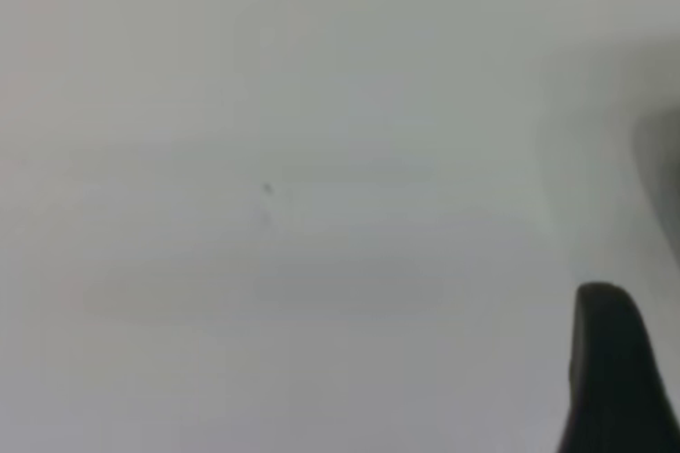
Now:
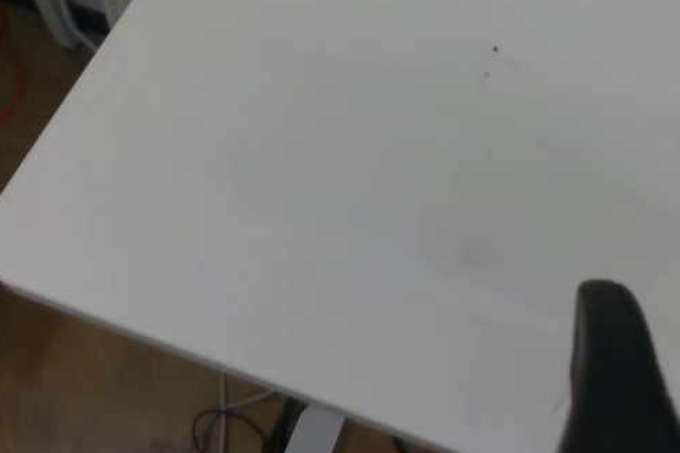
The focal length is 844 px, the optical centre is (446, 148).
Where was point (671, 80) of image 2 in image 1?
[448, 163]
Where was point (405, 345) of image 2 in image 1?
out of view
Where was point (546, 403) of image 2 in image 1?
out of view
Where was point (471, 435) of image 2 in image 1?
out of view
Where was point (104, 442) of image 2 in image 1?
out of view
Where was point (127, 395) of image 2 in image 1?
out of view
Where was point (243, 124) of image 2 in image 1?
[31, 356]
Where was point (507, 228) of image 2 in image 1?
[343, 363]
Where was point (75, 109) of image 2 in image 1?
out of view
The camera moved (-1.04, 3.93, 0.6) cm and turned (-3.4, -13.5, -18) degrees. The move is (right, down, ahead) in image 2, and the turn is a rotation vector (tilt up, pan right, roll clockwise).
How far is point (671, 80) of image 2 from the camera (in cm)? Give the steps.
Same point in image 1: (448, 163)
Lens distortion: small
Without the rotation = (448, 163) rotated by (3.4, 13.5, 18) degrees = (651, 145)
Shift in y = 145 - 80 = 65 px
Pixels from centre = 145 - 148 = -3 px
Depth = (focal length × move down - pixels from centre × move ahead) / shift = (844 × 3.93 - (-3) × 0.6) / 65 = (3316.92 - (-1.8)) / 65 = 3318.72 / 65 = 51.1 cm
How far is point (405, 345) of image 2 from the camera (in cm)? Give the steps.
Same point in image 1: out of view, so can't triangulate
Estimated depth ≈ 42.5 cm
